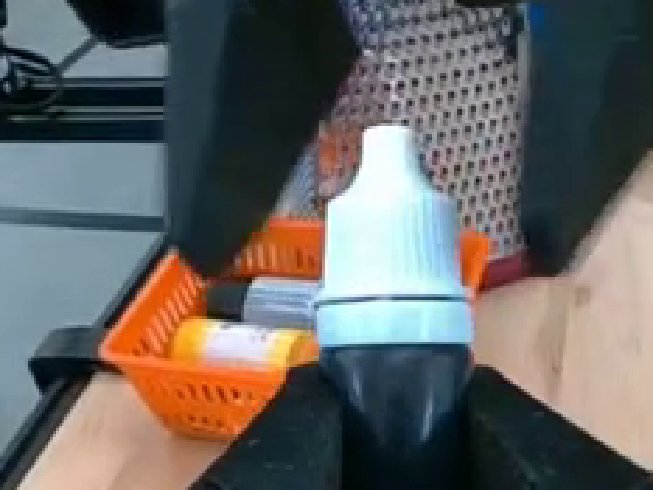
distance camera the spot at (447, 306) 0.097m
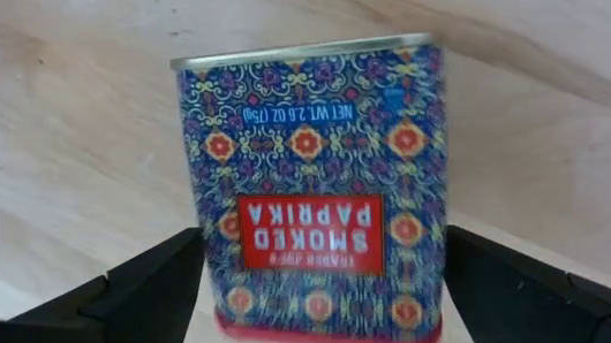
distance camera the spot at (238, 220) 0.095m
